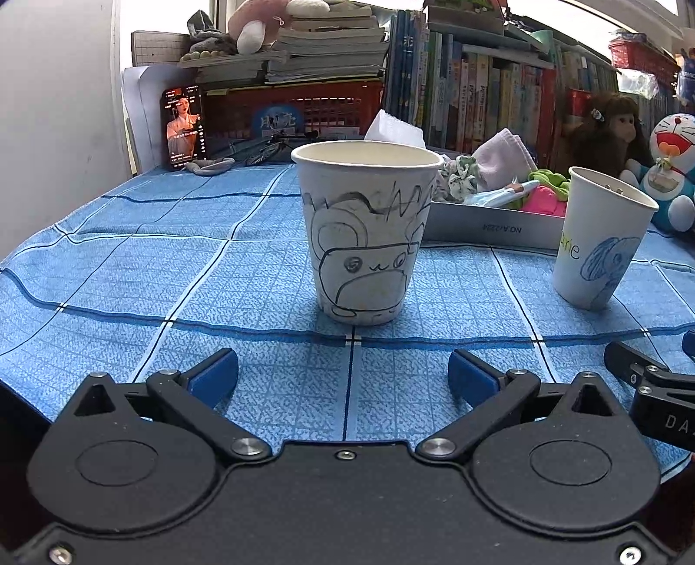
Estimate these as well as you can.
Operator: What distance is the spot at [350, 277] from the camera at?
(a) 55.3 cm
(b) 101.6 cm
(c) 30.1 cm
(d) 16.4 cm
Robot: (d)
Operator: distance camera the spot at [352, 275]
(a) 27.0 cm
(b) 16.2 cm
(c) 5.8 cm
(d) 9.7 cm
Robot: (b)
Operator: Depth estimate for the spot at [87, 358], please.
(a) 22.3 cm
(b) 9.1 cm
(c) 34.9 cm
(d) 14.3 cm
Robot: (d)
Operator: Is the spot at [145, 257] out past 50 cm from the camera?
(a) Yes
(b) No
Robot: (b)
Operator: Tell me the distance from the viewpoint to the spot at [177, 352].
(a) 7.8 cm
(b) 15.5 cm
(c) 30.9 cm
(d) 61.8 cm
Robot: (b)
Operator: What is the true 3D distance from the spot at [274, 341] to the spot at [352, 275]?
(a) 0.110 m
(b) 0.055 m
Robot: (b)
